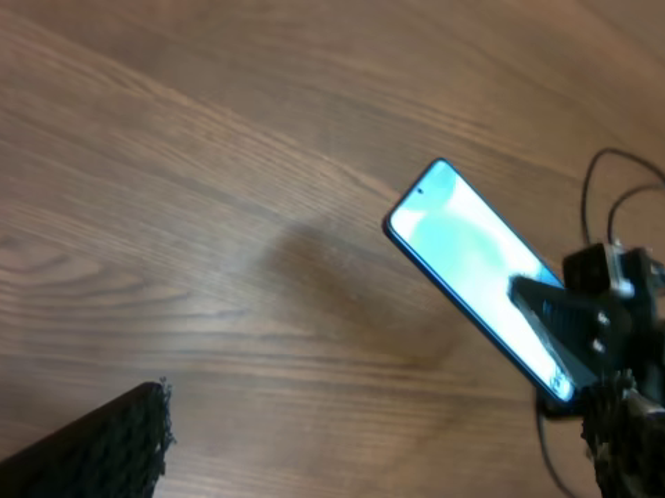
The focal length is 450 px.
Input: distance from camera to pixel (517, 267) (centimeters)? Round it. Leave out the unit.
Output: 28
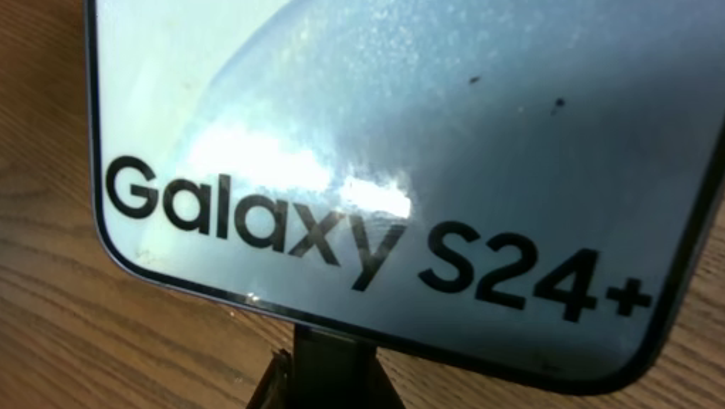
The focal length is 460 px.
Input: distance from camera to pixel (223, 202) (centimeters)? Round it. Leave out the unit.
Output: 6
